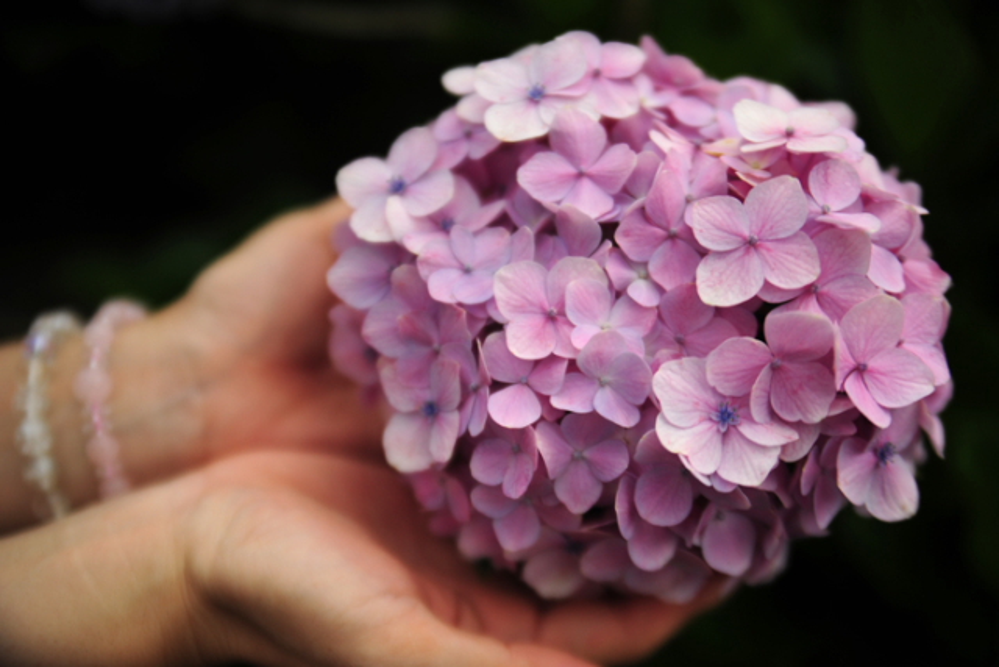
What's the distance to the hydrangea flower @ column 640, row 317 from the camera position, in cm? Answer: 24.5 cm
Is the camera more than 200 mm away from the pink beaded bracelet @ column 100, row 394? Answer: yes
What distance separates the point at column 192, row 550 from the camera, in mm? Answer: 265 mm
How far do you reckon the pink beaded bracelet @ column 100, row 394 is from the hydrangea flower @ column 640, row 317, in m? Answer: 0.168 m
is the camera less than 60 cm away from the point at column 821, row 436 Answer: yes
